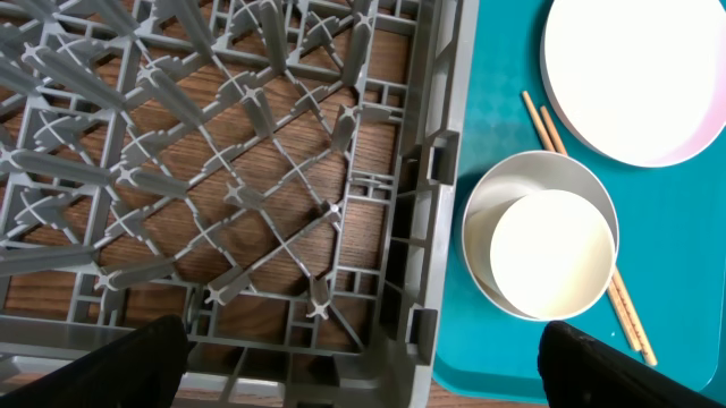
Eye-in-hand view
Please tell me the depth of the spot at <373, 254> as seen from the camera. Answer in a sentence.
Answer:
It's 285 mm away.
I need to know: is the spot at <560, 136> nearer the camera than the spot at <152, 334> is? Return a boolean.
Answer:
false
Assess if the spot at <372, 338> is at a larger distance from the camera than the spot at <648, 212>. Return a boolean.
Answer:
false
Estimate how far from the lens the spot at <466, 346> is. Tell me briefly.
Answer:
Approximately 295 mm.
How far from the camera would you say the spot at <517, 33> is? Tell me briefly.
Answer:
Somewhere near 313 mm.
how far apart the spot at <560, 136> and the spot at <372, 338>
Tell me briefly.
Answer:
Straight line: 229 mm.
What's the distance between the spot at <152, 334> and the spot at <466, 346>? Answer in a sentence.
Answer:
That's roughly 264 mm.
